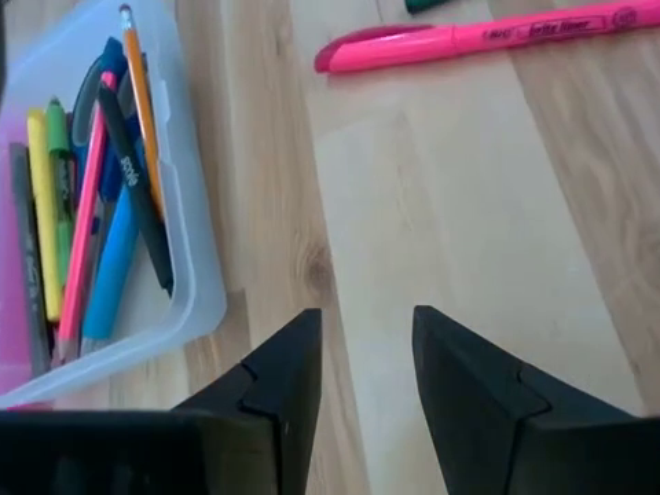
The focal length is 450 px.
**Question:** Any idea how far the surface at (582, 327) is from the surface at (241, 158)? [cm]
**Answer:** 16.3cm

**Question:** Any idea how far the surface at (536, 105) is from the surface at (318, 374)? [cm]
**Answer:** 13.0cm

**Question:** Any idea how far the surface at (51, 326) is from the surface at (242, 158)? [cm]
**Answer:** 13.5cm

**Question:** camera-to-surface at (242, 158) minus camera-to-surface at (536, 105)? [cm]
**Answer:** 5.8cm

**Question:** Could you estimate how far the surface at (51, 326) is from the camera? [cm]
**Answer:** 23.2cm

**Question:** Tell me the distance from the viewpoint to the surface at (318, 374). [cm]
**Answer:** 9.5cm

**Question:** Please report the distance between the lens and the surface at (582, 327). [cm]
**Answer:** 13.6cm

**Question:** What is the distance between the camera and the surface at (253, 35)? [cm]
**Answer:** 24.3cm

